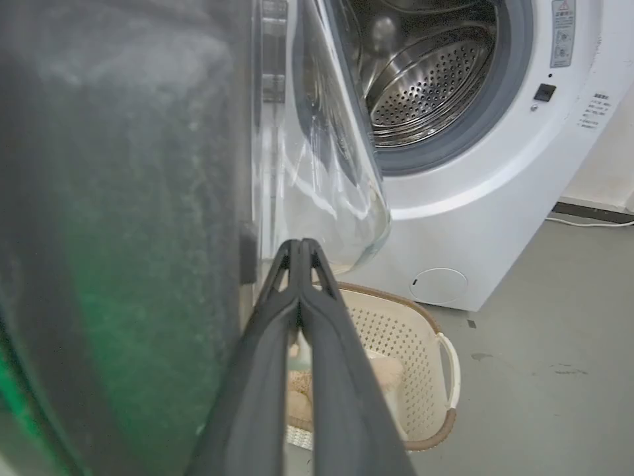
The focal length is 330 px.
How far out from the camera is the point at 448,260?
0.626 meters

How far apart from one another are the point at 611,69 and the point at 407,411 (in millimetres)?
558

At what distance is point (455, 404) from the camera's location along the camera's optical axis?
0.418 meters

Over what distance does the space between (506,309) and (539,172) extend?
406 millimetres

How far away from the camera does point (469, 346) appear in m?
0.683

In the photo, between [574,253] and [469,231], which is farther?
[574,253]

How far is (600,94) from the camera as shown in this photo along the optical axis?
411 millimetres

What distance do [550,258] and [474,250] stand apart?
1.663 feet

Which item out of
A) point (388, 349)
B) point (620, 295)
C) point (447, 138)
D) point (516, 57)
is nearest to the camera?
point (516, 57)

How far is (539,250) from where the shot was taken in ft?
3.146

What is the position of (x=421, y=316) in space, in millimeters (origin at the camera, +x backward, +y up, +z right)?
(-540, -130, 172)

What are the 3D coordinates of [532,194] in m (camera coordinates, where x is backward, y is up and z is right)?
(-0.514, 0.069, 0.344)

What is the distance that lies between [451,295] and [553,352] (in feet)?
0.838

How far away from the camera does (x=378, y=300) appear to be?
0.566 m

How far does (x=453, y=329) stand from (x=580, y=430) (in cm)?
26.8

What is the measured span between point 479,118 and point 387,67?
382mm

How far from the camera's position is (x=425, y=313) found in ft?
1.748

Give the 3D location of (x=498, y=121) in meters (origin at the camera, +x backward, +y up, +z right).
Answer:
(-0.474, 0.173, 0.269)

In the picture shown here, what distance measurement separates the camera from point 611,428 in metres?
0.577

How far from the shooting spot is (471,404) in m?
0.589

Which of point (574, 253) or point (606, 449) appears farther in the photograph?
point (574, 253)

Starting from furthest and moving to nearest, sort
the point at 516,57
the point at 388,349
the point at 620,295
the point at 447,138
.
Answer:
the point at 620,295 → the point at 388,349 → the point at 447,138 → the point at 516,57

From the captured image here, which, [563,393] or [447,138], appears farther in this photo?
[563,393]
